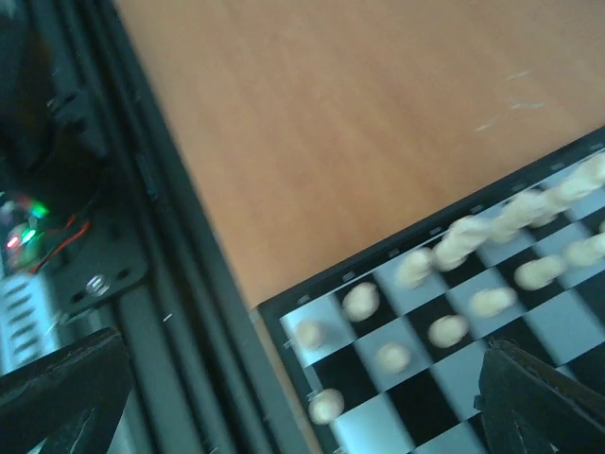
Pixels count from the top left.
[request] is pixel (371, 357) behind pixel (248, 353) depth-wise
Answer yes or no.
[reply] No
[request] How much distance lies between pixel (513, 95) and pixel (248, 353), point to point? A rough figure will do.
[reply] 11 inches
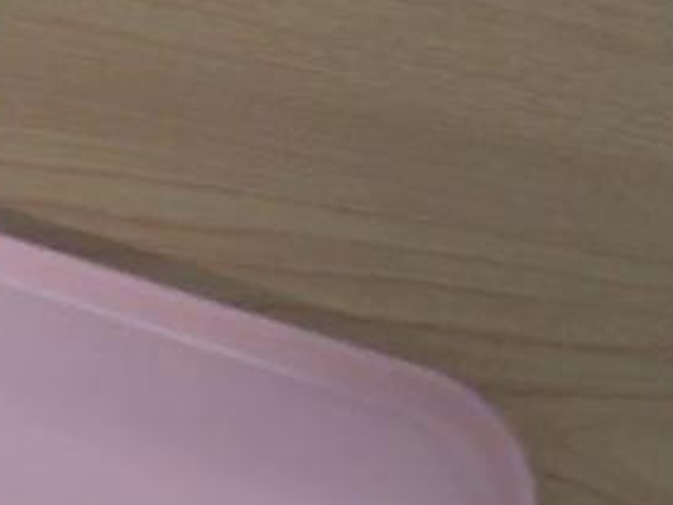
[request] is pixel (539, 328) behind pixel (532, 63) depth-wise
Answer yes or no.
[reply] No
[request] How much distance lies between pixel (426, 37) and pixel (395, 316), point to point? A rough figure will do.
[reply] 4 inches
